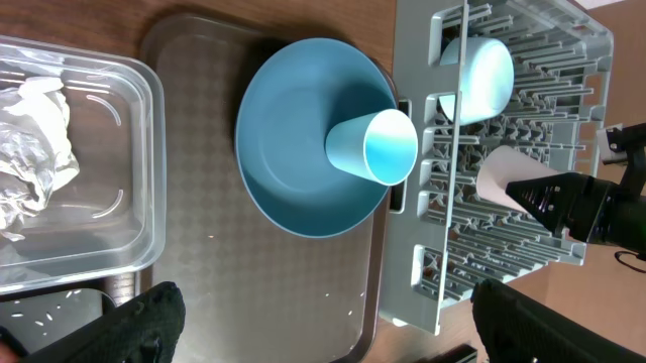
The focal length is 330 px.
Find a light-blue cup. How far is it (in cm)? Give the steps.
Pixel: (353, 141)
Edge pixels: (331, 162), (417, 140)
Span in pixels = √((417 - 331)² + (162 - 140)²) = 89 px
Physical span ≈ 9.6 cm
Distance from the camera = focal length × physical span / span in pixels = 330 × 9.6 / 89 = 35.6 cm
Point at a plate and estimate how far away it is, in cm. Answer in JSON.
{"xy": [319, 86], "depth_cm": 37.4}
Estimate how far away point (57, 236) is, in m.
0.259
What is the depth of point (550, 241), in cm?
69.3
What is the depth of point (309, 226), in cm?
35.1
